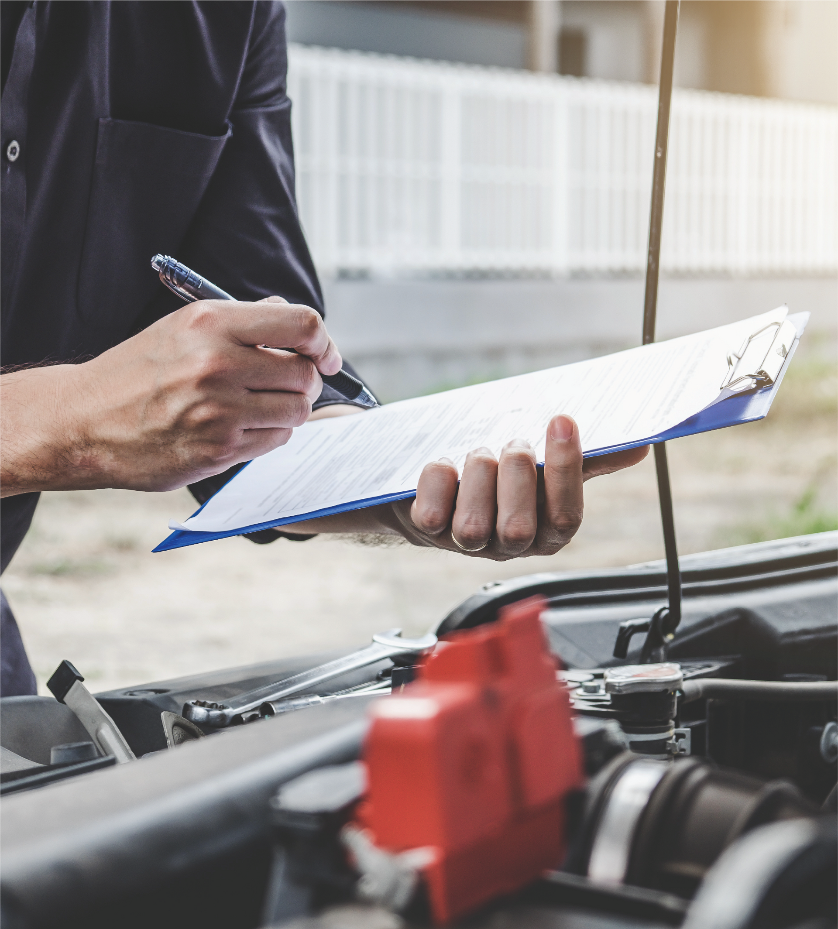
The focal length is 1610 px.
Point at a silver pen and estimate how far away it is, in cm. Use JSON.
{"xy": [211, 292], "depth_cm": 76.2}
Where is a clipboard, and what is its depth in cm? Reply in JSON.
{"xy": [725, 411], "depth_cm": 62.4}
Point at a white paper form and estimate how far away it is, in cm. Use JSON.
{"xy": [477, 423], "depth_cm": 75.7}
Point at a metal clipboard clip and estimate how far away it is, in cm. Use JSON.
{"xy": [759, 358], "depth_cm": 65.3}
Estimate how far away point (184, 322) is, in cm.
67.7
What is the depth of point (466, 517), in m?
0.728
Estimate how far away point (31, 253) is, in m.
0.905
